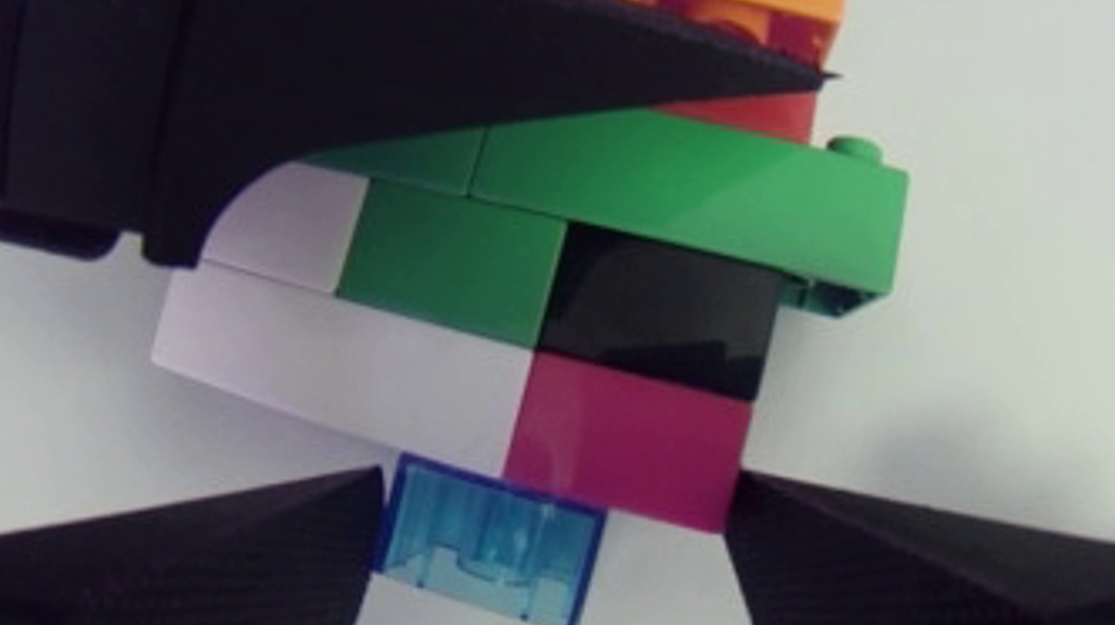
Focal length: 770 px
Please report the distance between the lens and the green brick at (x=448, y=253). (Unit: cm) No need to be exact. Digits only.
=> 12
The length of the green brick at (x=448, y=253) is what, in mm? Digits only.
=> 32
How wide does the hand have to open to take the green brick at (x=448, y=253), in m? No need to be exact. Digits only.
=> 0.02
